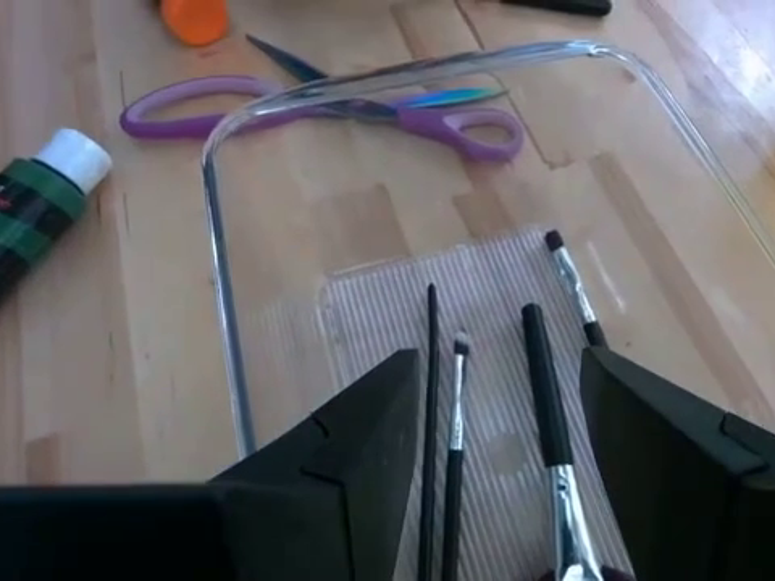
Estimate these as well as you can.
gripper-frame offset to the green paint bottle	left 0.203 m, up 0.007 m, forward 0.131 m
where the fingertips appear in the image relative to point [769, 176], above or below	below
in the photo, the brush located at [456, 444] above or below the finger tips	below
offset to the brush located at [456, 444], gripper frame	left 0.014 m, down 0.083 m, forward 0.088 m
